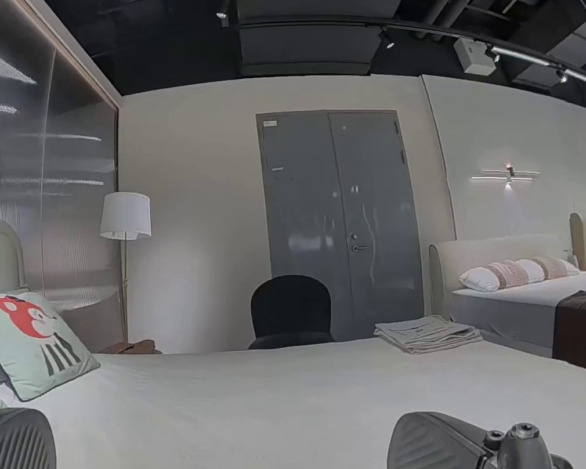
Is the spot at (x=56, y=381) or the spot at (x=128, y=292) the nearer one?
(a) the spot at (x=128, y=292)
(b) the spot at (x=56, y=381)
b
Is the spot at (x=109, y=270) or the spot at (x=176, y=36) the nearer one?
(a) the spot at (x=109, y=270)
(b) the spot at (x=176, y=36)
a
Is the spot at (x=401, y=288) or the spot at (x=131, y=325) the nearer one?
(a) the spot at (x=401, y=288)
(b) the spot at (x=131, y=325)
b
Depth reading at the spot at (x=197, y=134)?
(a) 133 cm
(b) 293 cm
b
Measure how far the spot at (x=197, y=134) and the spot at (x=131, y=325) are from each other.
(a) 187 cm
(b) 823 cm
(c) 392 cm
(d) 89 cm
a
